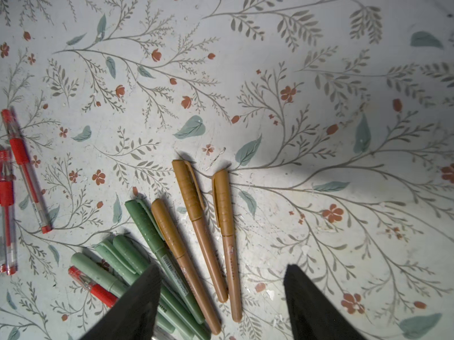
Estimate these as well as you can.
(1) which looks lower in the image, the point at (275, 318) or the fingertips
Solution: The point at (275, 318) is lower in the image.
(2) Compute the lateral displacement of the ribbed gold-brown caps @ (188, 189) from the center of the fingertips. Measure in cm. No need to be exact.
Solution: 4 centimeters left or so.
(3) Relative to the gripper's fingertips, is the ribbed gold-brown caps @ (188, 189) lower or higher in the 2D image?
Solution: The ribbed gold-brown caps @ (188, 189) is higher in the 2D image.
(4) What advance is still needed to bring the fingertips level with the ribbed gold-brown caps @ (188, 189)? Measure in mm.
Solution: It's 94 millimeters.
